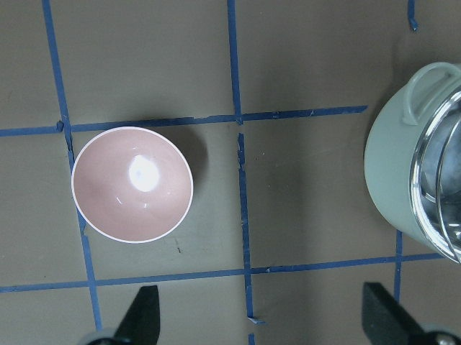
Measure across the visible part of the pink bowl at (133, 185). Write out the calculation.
Real size ~ 14.6 cm
Opposite edges: (132, 127), (132, 242)
Size in pixels = 242 - 127 = 115 px
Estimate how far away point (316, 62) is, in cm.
45.5
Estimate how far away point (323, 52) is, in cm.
45.2
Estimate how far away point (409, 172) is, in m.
0.369
